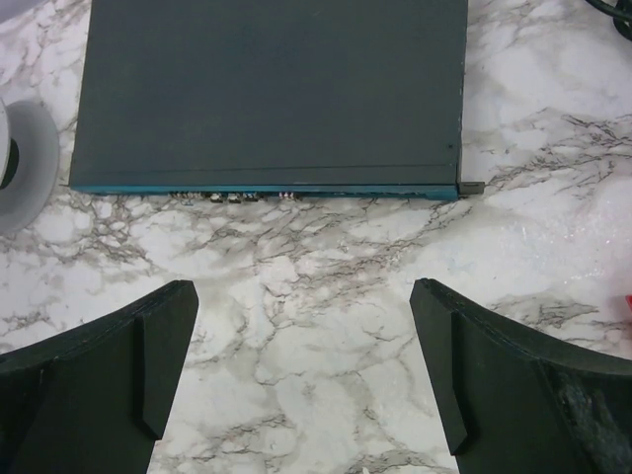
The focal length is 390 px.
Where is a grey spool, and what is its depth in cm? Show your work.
Location: (30, 168)
Edge pixels: (29, 103), (29, 223)
Size in pixels = 223 - 103 = 120 px
Real size: about 18.4 cm
Depth = focal length * real size / size in pixels = 390 * 18.4 / 120 = 59.8 cm
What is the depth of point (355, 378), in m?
0.36
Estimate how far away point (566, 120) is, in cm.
31.0
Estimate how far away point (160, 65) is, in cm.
42.4
